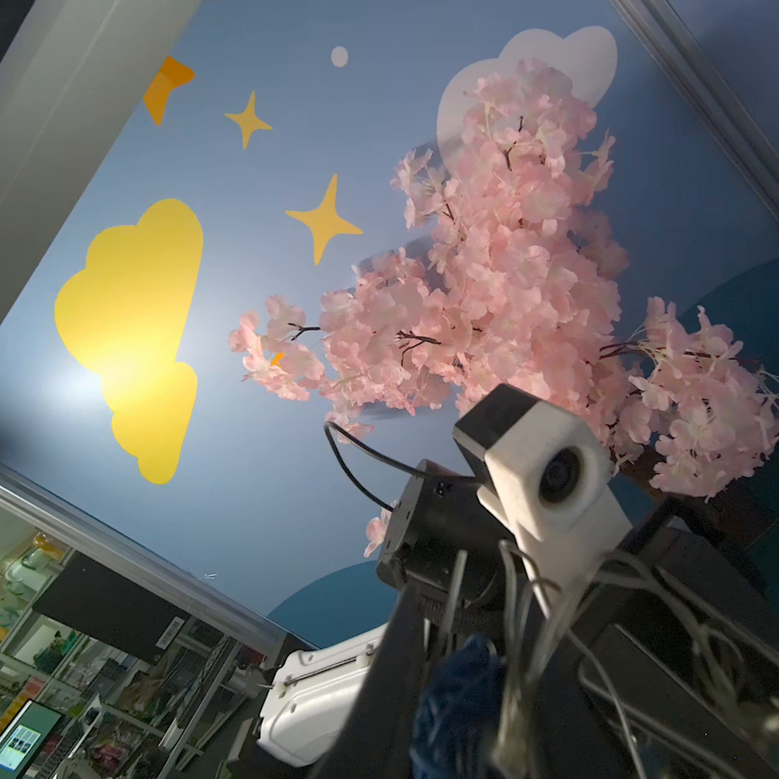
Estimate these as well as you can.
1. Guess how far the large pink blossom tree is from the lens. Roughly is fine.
Around 14 inches
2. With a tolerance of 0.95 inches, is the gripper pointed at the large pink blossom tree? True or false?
False
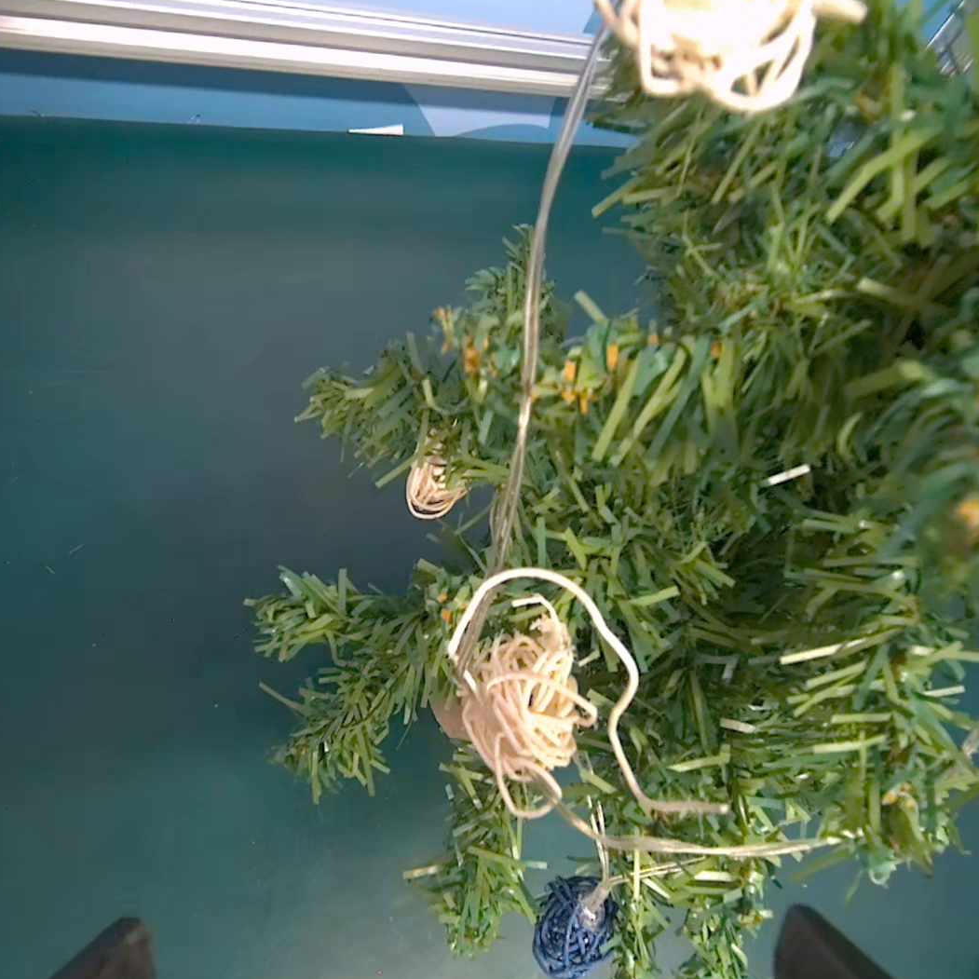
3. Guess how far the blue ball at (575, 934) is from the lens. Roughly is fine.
Around 8 inches
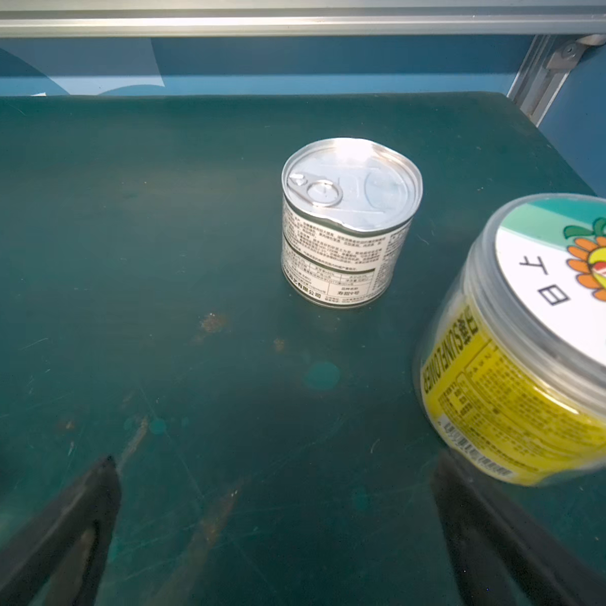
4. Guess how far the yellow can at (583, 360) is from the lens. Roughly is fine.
Around 4 inches
